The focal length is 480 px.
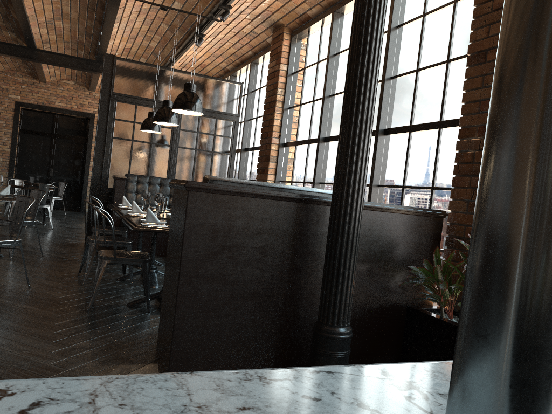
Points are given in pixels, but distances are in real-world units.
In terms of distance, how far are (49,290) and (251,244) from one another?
2.55 metres

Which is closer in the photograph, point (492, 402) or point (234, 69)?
point (492, 402)

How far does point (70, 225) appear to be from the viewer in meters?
10.1

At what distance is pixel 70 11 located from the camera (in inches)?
304

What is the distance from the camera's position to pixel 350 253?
2.88m

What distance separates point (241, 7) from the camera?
6556 mm

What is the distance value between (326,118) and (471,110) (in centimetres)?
256

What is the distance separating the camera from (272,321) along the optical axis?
306 cm

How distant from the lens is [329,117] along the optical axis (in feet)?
19.2

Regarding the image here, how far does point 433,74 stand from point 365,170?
71.0 inches

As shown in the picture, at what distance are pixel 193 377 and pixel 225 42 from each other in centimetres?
851

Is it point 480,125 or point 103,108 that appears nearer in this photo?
point 480,125

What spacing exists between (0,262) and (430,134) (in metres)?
4.89

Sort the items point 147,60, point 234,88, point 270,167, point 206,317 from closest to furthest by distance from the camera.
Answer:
point 206,317
point 270,167
point 234,88
point 147,60

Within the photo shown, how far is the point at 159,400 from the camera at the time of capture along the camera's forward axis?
0.50 metres

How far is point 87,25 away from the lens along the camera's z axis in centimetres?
811

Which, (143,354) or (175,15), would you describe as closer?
(143,354)

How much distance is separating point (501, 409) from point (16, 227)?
16.5ft

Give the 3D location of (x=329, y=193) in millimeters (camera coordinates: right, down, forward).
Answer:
(378, -93, 3371)

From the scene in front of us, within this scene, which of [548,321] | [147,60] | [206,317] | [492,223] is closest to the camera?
[548,321]

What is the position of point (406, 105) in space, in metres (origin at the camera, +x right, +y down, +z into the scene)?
(1.22, -0.95, 4.49)

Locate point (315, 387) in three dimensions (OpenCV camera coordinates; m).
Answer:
(0.05, 0.22, 0.58)

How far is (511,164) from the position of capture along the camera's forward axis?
0.26 metres
